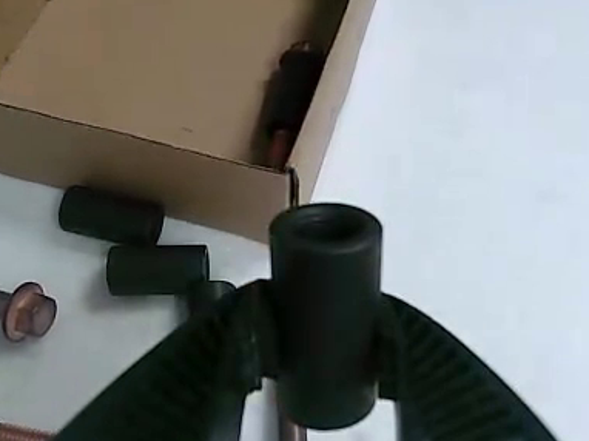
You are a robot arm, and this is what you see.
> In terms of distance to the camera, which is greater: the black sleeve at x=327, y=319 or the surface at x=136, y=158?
The surface at x=136, y=158
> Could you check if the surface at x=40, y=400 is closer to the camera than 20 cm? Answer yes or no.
No
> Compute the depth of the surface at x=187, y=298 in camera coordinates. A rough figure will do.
Approximately 25 cm
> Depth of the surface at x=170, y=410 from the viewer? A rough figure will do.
Approximately 10 cm
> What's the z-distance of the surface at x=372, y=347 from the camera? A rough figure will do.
Approximately 13 cm
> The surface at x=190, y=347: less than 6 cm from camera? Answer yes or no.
No
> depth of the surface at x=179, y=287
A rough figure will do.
Approximately 25 cm
